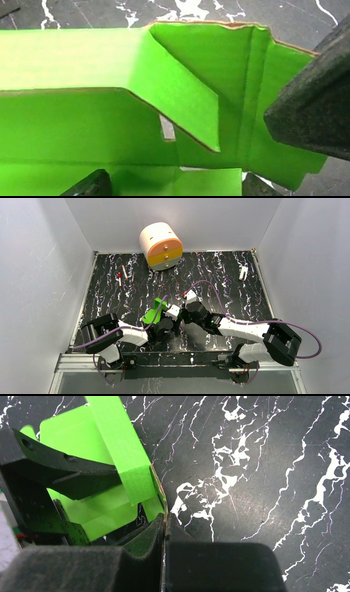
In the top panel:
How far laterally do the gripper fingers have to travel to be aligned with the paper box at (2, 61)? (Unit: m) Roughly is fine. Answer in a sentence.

I need to move sideways to line up with the paper box at (2, 61), and the move is 0.04 m to the left.

